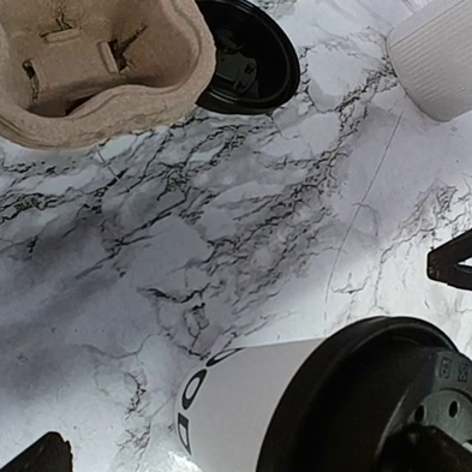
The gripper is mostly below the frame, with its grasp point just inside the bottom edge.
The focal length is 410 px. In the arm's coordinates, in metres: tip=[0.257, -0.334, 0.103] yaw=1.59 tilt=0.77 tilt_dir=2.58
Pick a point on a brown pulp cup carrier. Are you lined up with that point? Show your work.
Brown pulp cup carrier: at (87, 47)
Spot straight below the gripper: (240, 458)
Error right in the picture ≈ -0.041 m
Error up in the picture ≈ 0.168 m
Picture right, in the arm's axes = (cos(yaw), sin(yaw)) = (cos(1.59), sin(1.59)) = (-0.019, 1.000)
Picture up, in the arm's axes = (-sin(yaw), cos(yaw)) = (-1.000, -0.019)
Move = error right × picture right + error up × picture up = -0.041 × (-0.019, 1.000) + 0.168 × (-1.000, -0.019) = (-0.167, -0.044) m
New position = tip + move = (0.257, -0.334) + (-0.167, -0.044) = (0.090, -0.378) m
Distance to move = √((-0.167)² + (-0.044)²) = 0.173 m
Lined up (within 0.02 m)? 0.173 ≥ 0.02, so no
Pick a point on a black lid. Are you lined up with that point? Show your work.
Black lid: at (257, 76)
Spot straight below the gripper: (240, 458)
Error right in the picture ≈ 0.064 m
Error up in the picture ≈ 0.185 m
Picture right, in the arm's axes = (cos(yaw), sin(yaw)) = (cos(1.59), sin(1.59)) = (-0.019, 1.000)
Picture up, in the arm's axes = (-sin(yaw), cos(yaw)) = (-1.000, -0.019)
Move = error right × picture right + error up × picture up = 0.064 × (-0.019, 1.000) + 0.185 × (-1.000, -0.019) = (-0.186, 0.060) m
New position = tip + move = (0.257, -0.334) + (-0.186, 0.060) = (0.071, -0.274) m
Distance to move = √((-0.186)² + 0.060²) = 0.195 m
Lined up (within 0.02 m)? 0.195 ≥ 0.02, so no
